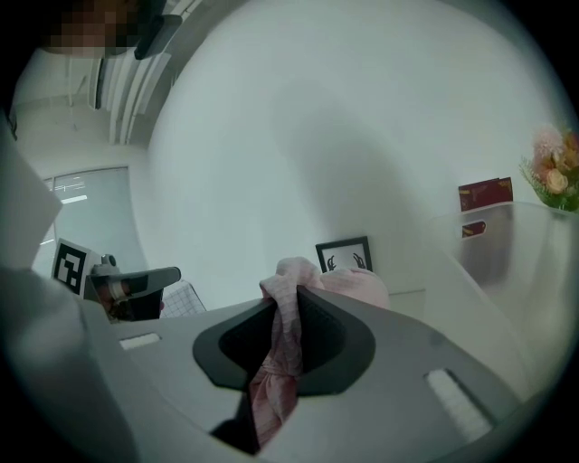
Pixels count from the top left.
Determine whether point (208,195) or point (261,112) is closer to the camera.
point (261,112)

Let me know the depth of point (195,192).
~69.2 centimeters

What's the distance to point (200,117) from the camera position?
~56.3 centimeters

